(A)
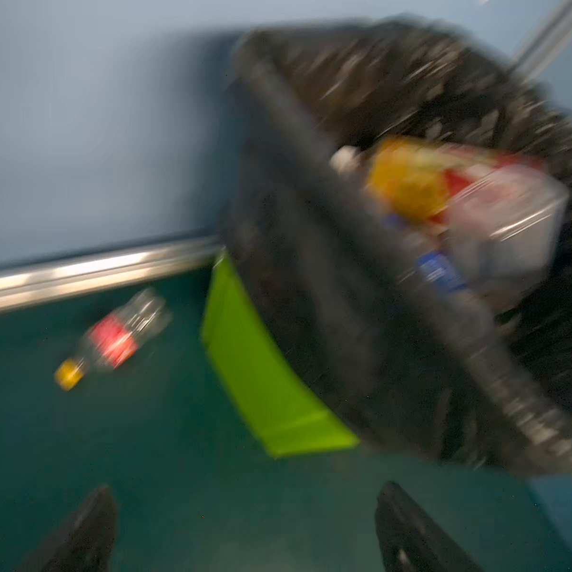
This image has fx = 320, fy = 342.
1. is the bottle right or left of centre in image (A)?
left
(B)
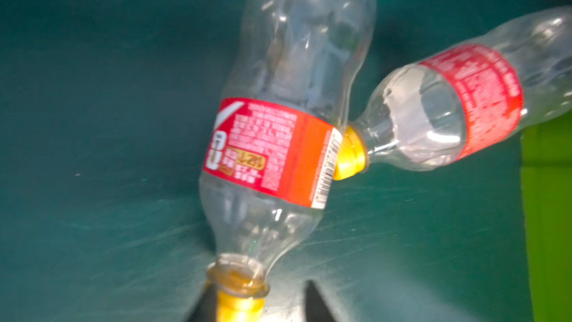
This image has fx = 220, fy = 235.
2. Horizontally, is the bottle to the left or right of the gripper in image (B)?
right
